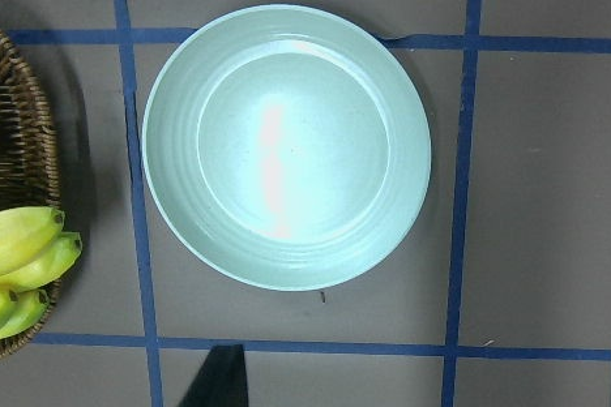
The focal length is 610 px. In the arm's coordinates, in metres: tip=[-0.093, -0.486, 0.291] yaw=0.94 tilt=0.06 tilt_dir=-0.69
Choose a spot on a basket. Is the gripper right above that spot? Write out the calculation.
Basket: at (26, 118)
Where the gripper would land: (411, 159)
Error right in the picture ≈ -0.267 m
Error up in the picture ≈ 0.034 m
Picture right, in the arm's axes = (cos(yaw), sin(yaw)) = (cos(0.94), sin(0.94)) = (0.590, 0.808)
Picture up, in the arm's axes = (-sin(yaw), cos(yaw)) = (-0.808, 0.590)
Move = error right × picture right + error up × picture up = -0.267 × (0.590, 0.808) + 0.034 × (-0.808, 0.590) = (-0.185, -0.196) m
Target = tip + move = (-0.093, -0.486) + (-0.185, -0.196) = (-0.278, -0.682) m
Distance to move = √((-0.185)² + (-0.196)²) = 0.270 m
Lined up (within 0.02 m)? 0.270 ≥ 0.02, so no
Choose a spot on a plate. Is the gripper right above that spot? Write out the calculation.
Plate: at (286, 148)
Where the gripper would land: (411, 159)
Error right in the picture ≈ -0.089 m
Error up in the picture ≈ 0.008 m
Picture right, in the arm's axes = (cos(yaw), sin(yaw)) = (cos(0.94), sin(0.94)) = (0.590, 0.808)
Picture up, in the arm's axes = (-sin(yaw), cos(yaw)) = (-0.808, 0.590)
Move = error right × picture right + error up × picture up = -0.089 × (0.590, 0.808) + 0.008 × (-0.808, 0.590) = (-0.059, -0.067) m
Target = tip + move = (-0.093, -0.486) + (-0.059, -0.067) = (-0.152, -0.553) m
Distance to move = √((-0.059)² + (-0.067)²) = 0.089 m
Lined up (within 0.02 m)? 0.089 ≥ 0.02, so no
